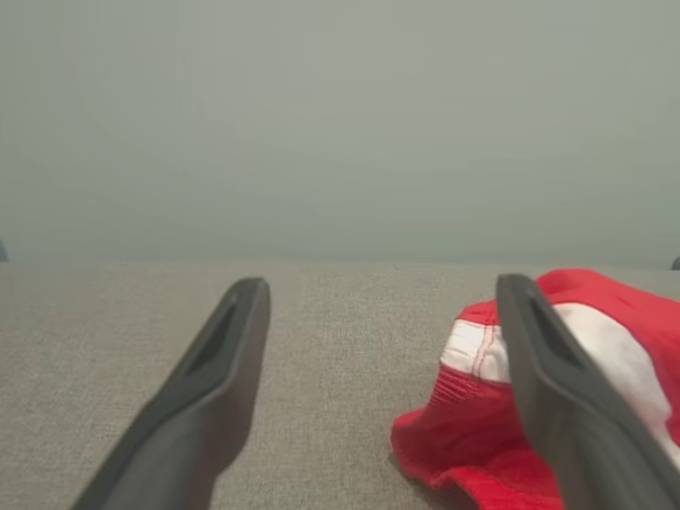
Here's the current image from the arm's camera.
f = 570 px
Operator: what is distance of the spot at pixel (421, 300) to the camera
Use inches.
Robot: About 15 in.
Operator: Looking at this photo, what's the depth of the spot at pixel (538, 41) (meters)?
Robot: About 0.62 m.
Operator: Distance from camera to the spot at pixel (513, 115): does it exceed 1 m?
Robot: No.
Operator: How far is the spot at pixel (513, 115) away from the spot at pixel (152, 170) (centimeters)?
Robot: About 43 cm.
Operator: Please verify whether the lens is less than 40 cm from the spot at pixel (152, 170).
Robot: No.
